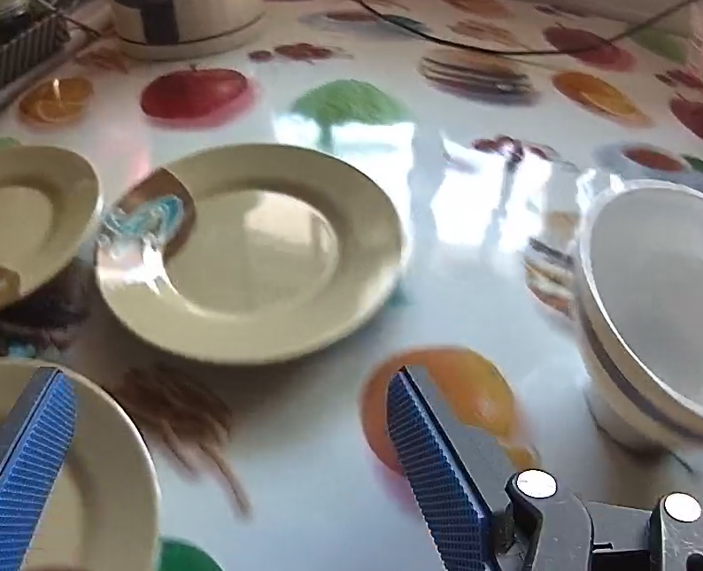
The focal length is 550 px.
The spot at (x=381, y=368) appears at a camera distance of 22.8 centimetres.
The spot at (x=505, y=52) lies at roughly 43.9 centimetres from the camera.
Of the two, the spot at (x=170, y=443) and the spot at (x=229, y=278), the one nearest the camera is the spot at (x=170, y=443).
